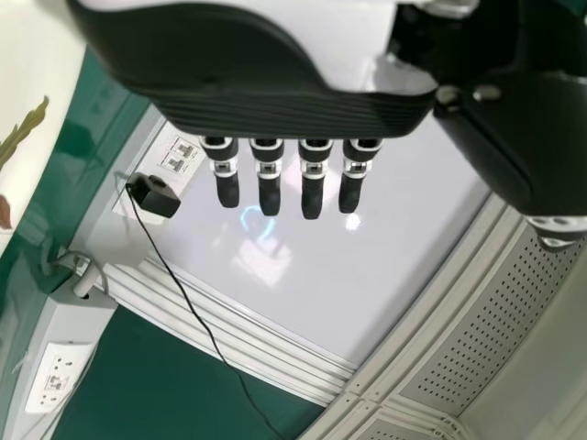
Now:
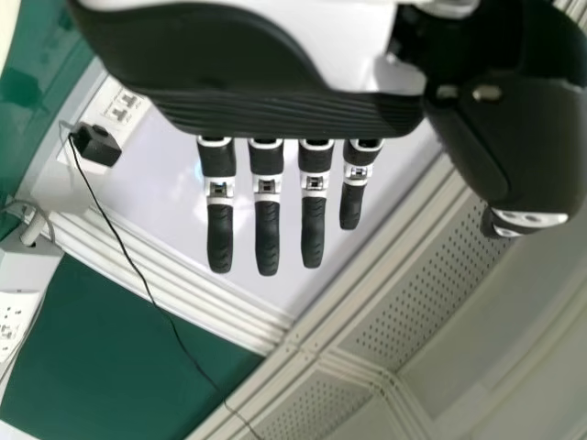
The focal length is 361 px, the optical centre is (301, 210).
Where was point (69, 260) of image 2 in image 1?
[123, 312]
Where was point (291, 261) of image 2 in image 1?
[351, 309]
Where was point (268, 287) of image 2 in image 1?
[329, 337]
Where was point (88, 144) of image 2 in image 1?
[147, 195]
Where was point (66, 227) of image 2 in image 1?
[120, 279]
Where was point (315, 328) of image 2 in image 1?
[377, 376]
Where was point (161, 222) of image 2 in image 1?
[219, 273]
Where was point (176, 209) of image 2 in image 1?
[234, 260]
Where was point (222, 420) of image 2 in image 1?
out of view
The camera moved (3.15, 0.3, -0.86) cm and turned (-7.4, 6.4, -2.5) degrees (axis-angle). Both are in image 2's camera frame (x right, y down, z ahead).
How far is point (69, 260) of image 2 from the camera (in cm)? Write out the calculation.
Match in image 1: (123, 312)
Lens distortion: too large to triangulate
Estimated depth ≈ 55.1 cm
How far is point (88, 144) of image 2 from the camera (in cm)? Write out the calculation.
Match in image 1: (147, 195)
Lens distortion: too large to triangulate
Estimated depth ≈ 38.9 cm
